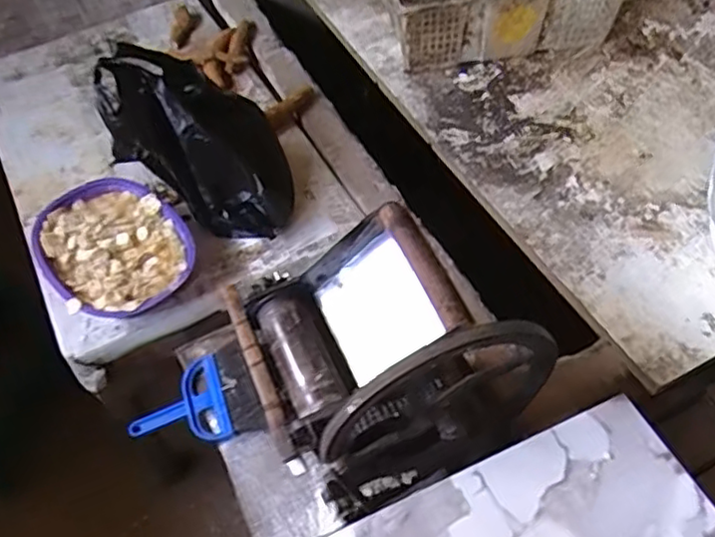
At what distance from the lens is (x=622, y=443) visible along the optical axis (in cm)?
63.3

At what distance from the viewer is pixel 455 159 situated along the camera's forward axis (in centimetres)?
118.3

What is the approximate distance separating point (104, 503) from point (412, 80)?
1144 mm

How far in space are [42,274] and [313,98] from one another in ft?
2.047

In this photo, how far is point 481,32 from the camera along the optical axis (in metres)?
1.301

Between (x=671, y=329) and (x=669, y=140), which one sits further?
(x=669, y=140)

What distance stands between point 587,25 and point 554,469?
3.388ft

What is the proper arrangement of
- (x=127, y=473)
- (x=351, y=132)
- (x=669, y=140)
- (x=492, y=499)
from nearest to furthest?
(x=492, y=499) → (x=669, y=140) → (x=351, y=132) → (x=127, y=473)

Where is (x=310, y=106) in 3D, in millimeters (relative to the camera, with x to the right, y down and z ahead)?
(-96, -332, 1334)

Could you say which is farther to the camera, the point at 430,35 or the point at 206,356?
the point at 430,35

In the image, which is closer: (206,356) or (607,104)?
(206,356)

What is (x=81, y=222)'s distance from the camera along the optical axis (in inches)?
42.95

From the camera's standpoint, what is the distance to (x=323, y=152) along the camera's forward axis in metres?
1.265

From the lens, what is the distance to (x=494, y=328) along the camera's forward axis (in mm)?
579

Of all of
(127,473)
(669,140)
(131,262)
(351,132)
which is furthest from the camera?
(127,473)

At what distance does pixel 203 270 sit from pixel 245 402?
30.0 cm

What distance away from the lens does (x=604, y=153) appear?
46.03 inches

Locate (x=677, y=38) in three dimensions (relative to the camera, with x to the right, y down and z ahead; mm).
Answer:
(673, -483, 1367)

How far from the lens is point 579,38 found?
1352 millimetres

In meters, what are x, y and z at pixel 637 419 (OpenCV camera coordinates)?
(0.278, 0.150, 0.645)

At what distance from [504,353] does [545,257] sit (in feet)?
1.419

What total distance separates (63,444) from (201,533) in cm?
37.7

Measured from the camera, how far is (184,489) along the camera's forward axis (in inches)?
57.42
